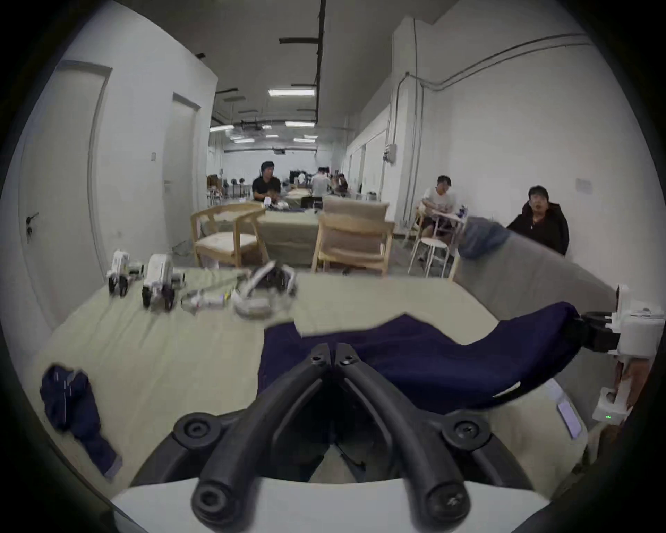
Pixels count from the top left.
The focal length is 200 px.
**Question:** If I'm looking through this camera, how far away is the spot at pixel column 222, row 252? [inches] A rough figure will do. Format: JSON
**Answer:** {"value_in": 48}

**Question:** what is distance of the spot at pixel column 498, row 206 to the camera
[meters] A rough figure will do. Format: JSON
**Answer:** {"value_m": 1.74}

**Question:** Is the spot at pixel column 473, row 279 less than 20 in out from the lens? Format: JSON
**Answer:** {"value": false}

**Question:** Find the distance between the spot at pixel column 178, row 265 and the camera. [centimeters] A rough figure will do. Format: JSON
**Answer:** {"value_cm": 184}

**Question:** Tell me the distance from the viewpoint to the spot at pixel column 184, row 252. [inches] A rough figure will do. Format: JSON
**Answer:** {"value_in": 87}

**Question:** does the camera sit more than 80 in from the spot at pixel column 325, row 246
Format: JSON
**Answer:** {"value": false}

